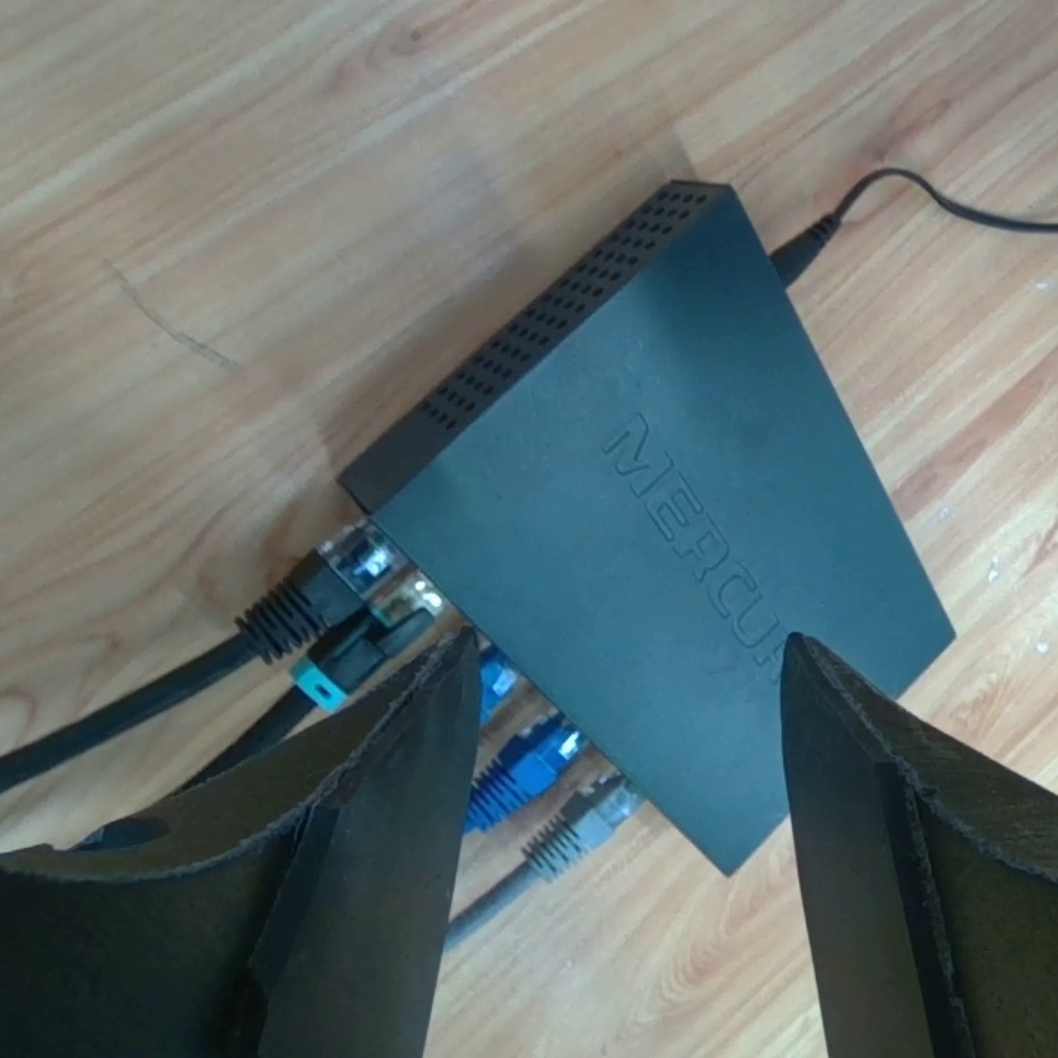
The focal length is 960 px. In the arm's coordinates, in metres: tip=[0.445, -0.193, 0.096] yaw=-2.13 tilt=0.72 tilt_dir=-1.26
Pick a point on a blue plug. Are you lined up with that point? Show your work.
Blue plug: at (538, 754)
Spot straight below the gripper: (491, 546)
Gap right in the image ≈ 0.013 m
Gap up in the image ≈ -0.059 m
Image right, in the arm's axes = (cos(yaw), sin(yaw)) = (cos(-2.13), sin(-2.13)) = (-0.531, -0.848)
Image up, in the arm's axes = (-sin(yaw), cos(yaw)) = (0.848, -0.531)
Move = gap right × image right + gap up × image up = 0.013 × (-0.531, -0.848) + (-0.059) × (0.848, -0.531) = (-0.057, 0.020) m
New position = tip + move = (0.445, -0.193) + (-0.057, 0.020) = (0.388, -0.173) m
Distance to move = √((-0.057)² + 0.020²) = 0.060 m
Lined up (within 0.02 m)? 0.060 ≥ 0.02, so no
